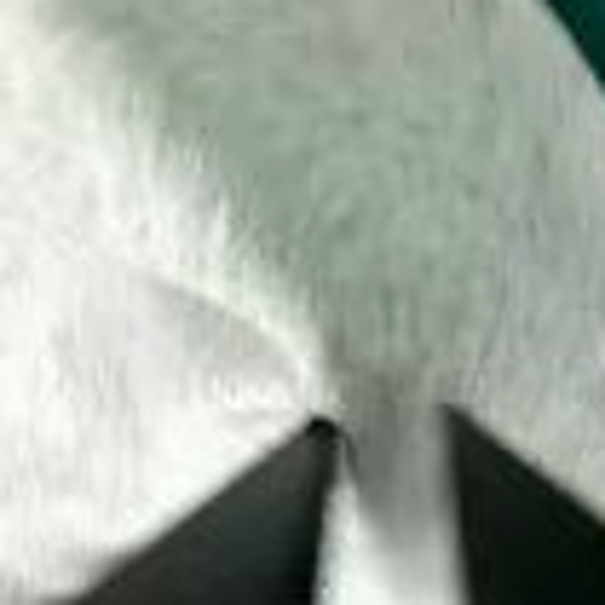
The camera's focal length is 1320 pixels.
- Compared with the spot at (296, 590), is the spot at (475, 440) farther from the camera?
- Yes.
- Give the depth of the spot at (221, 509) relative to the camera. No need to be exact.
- The spot at (221, 509) lies at roughly 13cm from the camera.
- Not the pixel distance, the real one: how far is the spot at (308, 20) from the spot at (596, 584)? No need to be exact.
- The spot at (308, 20) and the spot at (596, 584) sit about 10cm from each other.
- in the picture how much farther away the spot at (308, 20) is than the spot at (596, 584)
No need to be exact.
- Relative to the camera, the spot at (308, 20) is deeper than the spot at (596, 584) by 7cm.
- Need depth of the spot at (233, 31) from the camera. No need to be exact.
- The spot at (233, 31) is at a depth of 18cm.
